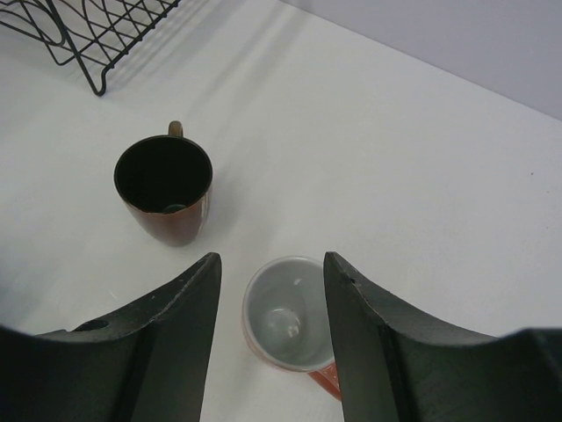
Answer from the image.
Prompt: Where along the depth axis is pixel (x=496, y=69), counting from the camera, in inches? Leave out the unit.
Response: 17.7

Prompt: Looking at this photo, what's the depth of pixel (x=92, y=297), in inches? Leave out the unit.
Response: 10.8

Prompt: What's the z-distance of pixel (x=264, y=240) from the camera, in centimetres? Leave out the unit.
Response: 32.1

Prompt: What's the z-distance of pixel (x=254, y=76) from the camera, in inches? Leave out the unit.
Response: 16.6

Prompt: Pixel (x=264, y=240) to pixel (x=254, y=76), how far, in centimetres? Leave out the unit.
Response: 21.9

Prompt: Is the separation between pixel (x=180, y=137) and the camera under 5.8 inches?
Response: Nope.

